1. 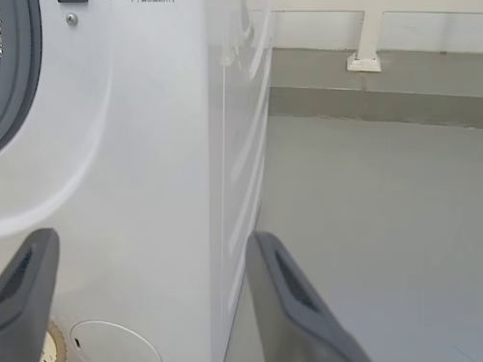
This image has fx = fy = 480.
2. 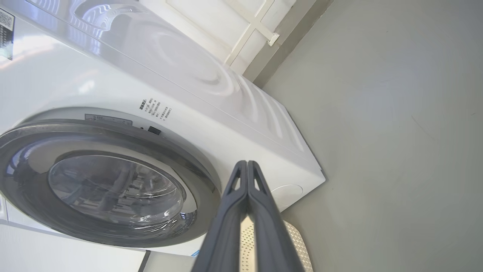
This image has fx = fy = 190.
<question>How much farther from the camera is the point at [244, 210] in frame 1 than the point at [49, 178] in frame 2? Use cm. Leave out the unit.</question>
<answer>20.4</answer>
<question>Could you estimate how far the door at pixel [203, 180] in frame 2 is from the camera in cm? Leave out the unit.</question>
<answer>35.0</answer>
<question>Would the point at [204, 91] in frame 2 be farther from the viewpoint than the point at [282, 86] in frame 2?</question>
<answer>No.</answer>
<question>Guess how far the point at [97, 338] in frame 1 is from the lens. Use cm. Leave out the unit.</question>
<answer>47.1</answer>
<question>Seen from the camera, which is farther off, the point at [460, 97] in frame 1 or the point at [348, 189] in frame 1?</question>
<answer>point at [460, 97] in frame 1</answer>
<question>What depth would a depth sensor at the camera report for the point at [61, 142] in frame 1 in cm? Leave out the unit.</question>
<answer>36.3</answer>
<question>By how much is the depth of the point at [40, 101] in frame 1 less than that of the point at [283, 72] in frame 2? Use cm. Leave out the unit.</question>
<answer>57.8</answer>
